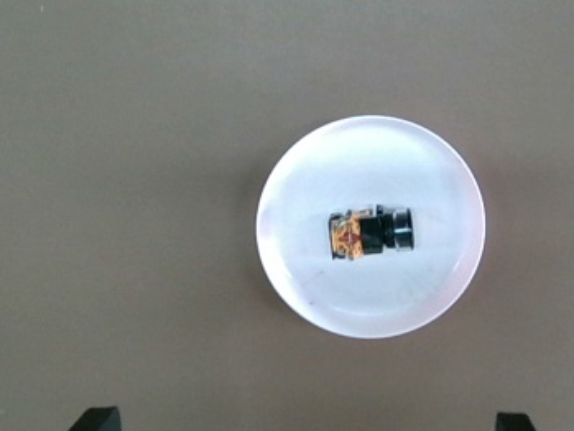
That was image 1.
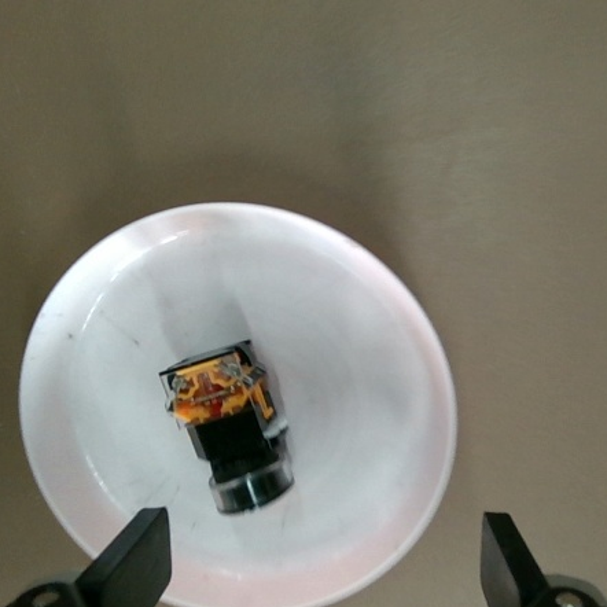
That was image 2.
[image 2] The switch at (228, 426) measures 1.5 in across.
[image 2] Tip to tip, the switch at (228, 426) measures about 2.6 in.
